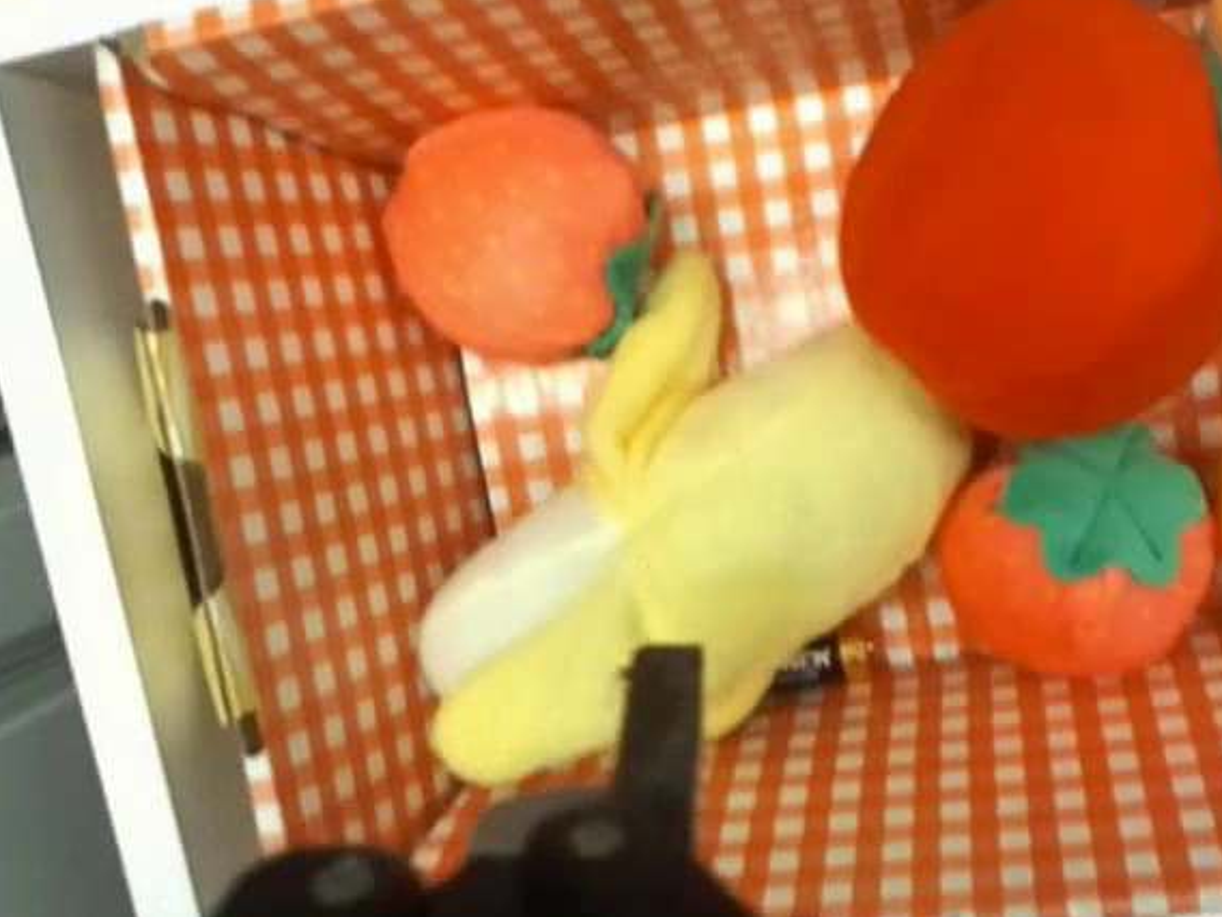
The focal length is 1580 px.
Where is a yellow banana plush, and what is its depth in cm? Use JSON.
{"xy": [743, 519], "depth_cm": 30.7}
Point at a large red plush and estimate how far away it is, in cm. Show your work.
Pixel: (1048, 229)
Edges: (912, 368), (1206, 57)
Span in the image = sqrt((1206 - 912)^2 + (368 - 57)^2) = 428 px
True span: about 7.3 cm
Depth = focal length * true span / span in the image = 1580 * 7.3 / 428 = 26.9 cm
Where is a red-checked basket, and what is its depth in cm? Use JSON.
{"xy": [951, 799], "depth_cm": 30.5}
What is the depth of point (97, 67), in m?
0.274
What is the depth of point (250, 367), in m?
0.298
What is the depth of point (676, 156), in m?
0.354
